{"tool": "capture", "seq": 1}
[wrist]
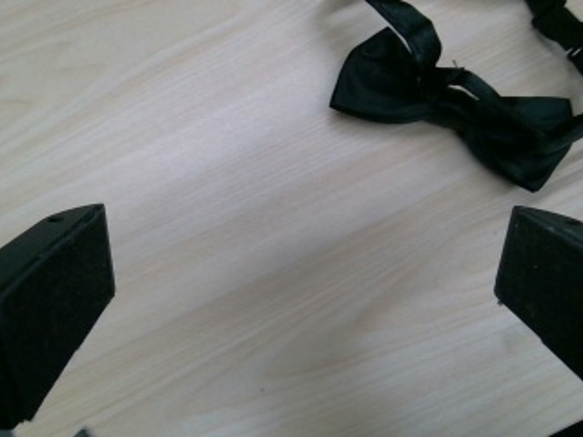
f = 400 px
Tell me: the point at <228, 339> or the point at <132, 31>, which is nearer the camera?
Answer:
The point at <228, 339> is in front.
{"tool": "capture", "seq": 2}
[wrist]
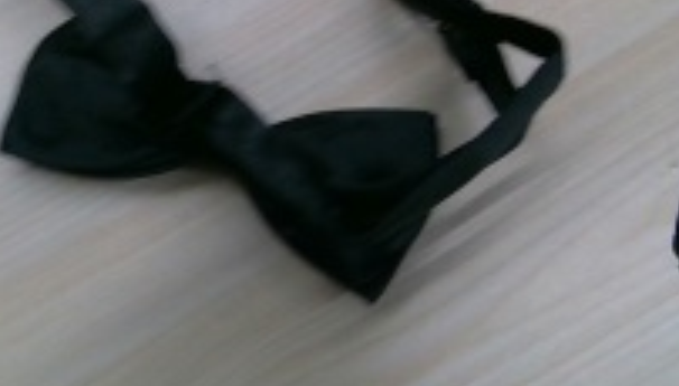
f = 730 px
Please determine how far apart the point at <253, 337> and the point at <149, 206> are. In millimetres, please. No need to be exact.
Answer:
Roughly 39 millimeters in a straight line.
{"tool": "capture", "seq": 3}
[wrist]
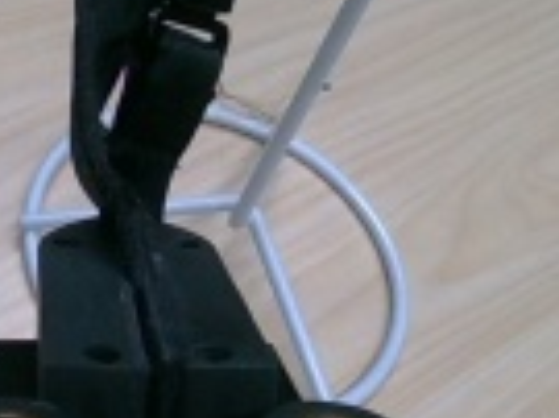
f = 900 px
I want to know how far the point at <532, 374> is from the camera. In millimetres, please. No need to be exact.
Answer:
It's 338 millimeters away.
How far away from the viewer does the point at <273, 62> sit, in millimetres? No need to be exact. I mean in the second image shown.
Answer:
Maybe 181 millimeters.
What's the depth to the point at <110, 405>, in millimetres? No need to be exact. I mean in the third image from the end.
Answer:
Looks like 165 millimeters.
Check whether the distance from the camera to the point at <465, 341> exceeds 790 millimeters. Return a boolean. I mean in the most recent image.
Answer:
False
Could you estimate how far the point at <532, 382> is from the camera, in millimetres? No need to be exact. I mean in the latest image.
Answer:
That's 337 millimeters.
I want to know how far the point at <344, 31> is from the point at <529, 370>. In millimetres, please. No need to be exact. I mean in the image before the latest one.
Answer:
Around 92 millimeters.
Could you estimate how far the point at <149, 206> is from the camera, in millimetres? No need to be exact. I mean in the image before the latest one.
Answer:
Estimated at 173 millimeters.
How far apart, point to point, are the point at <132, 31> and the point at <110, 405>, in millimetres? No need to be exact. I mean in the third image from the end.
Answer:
Close to 176 millimeters.
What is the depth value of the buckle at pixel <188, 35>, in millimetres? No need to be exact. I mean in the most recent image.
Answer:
Somewhere near 122 millimeters.
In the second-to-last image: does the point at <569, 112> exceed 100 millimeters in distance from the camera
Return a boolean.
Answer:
True
